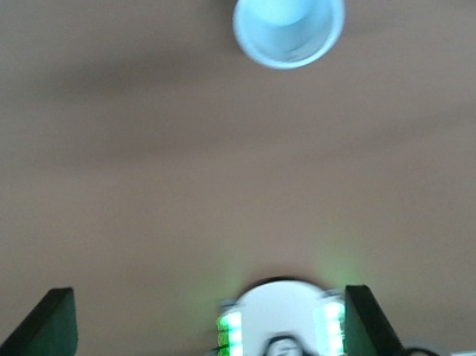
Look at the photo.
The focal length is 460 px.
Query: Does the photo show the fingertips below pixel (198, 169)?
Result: Yes.
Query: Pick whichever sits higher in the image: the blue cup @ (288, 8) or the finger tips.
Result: The blue cup @ (288, 8) is higher in the image.
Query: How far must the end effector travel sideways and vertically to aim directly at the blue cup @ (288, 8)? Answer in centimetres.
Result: Move 6.3 centimetres to the right and 14.5 centimetres up.
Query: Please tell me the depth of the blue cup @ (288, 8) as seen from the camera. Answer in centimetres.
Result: It's about 47.5 centimetres away.
